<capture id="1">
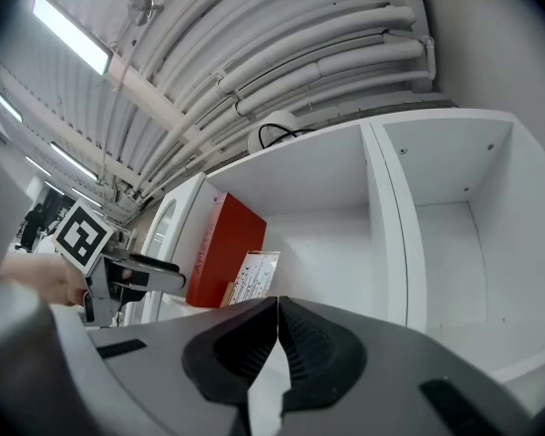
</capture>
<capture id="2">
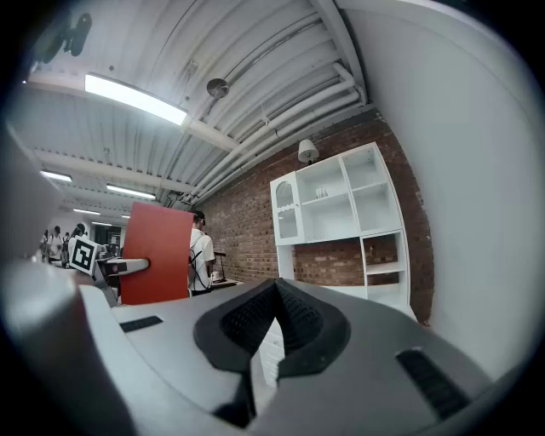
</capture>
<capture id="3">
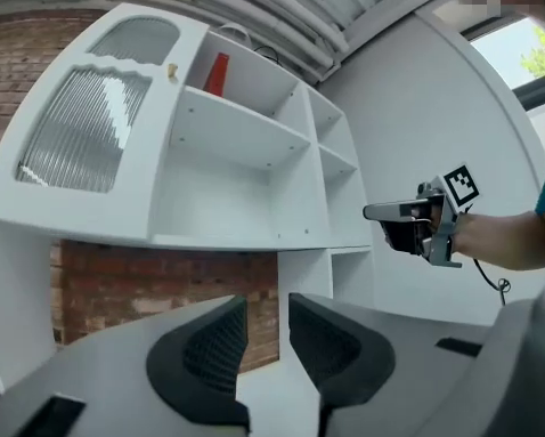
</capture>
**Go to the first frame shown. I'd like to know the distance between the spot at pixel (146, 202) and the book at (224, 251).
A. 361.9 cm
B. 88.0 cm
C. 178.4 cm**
A

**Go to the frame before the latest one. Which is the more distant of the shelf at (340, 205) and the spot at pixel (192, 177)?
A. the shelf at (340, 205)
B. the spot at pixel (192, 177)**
B

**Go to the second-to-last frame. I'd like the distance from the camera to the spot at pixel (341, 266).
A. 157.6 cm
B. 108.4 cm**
B

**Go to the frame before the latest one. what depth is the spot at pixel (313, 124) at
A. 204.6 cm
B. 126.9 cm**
B

